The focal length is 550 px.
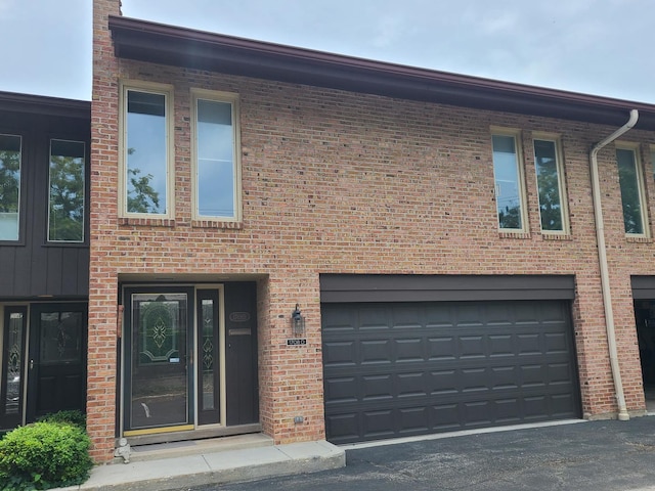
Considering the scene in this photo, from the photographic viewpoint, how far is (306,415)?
7.71 meters

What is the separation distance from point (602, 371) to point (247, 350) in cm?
612

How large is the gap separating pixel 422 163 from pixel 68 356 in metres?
6.78

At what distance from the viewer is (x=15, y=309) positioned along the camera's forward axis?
9.27 metres

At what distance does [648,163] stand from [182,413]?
9572mm

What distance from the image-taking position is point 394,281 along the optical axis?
8625mm

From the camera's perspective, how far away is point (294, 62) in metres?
7.79

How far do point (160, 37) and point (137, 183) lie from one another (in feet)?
6.31

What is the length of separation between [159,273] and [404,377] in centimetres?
410

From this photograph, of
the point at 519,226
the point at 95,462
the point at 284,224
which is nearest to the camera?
the point at 95,462

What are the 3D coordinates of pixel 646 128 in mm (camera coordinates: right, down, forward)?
(6049, -2224, 10461)

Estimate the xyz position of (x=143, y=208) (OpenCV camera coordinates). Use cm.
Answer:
(-248, -50, 744)

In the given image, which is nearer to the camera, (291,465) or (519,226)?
(291,465)

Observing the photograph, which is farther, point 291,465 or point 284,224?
point 284,224

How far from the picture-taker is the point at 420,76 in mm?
8312

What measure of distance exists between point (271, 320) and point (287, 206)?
1.68 metres

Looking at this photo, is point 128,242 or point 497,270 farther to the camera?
point 497,270

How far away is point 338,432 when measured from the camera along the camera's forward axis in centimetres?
817

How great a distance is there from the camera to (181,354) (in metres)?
8.15

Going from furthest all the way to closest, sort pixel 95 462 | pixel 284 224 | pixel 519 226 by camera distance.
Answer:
pixel 519 226 > pixel 284 224 > pixel 95 462

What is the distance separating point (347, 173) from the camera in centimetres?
850

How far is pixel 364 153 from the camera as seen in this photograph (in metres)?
8.66

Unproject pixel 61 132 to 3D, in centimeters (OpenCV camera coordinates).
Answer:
(-419, -178, 869)
